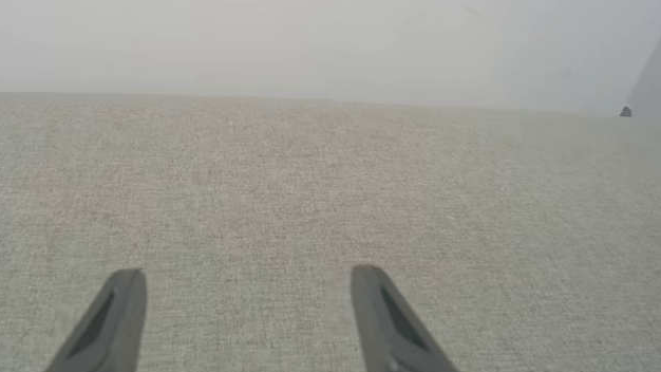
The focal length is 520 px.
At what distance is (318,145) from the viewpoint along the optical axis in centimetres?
34.0

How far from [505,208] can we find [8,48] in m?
0.573

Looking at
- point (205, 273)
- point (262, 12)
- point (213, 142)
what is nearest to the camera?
point (205, 273)

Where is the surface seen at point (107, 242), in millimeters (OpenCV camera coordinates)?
(-107, 27, 236)

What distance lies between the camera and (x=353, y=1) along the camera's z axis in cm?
60.8

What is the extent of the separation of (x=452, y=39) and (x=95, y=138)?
47.6 centimetres

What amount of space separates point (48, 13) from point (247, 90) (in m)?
0.249

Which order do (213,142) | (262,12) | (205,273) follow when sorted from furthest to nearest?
(262,12)
(213,142)
(205,273)

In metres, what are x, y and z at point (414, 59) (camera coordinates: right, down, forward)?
(0.102, -0.157, 0.665)

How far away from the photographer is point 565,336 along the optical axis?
23.0 cm

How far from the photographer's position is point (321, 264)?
242mm

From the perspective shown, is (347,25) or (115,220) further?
(347,25)

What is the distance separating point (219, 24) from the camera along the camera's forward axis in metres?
0.596

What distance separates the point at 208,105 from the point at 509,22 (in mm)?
427

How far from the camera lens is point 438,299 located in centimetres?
23.5

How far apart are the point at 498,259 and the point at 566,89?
0.544 metres

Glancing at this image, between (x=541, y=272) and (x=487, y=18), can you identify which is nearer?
(x=541, y=272)

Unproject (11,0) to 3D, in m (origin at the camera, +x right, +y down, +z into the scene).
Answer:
(-0.358, -0.211, 0.537)

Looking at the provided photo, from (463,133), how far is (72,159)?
10.31 inches

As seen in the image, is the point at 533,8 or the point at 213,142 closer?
the point at 213,142

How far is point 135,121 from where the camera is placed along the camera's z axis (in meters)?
0.351

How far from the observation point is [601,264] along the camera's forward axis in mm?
271

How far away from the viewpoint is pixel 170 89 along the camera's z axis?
0.630m
